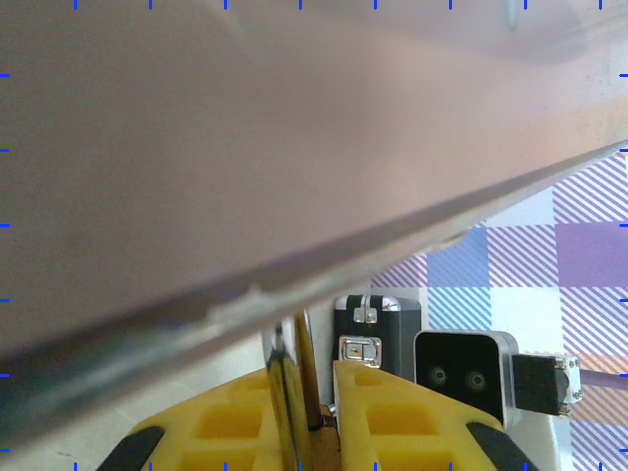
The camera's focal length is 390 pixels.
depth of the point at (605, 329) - 50.4 cm
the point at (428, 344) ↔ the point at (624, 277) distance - 47.9 cm
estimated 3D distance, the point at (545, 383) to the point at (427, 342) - 5.0 cm
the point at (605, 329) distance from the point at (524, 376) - 45.7 cm
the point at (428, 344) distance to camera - 18.5 cm
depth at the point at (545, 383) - 16.1 cm
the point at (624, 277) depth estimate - 50.3 cm
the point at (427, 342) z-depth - 18.6 cm
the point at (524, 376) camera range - 16.5 cm
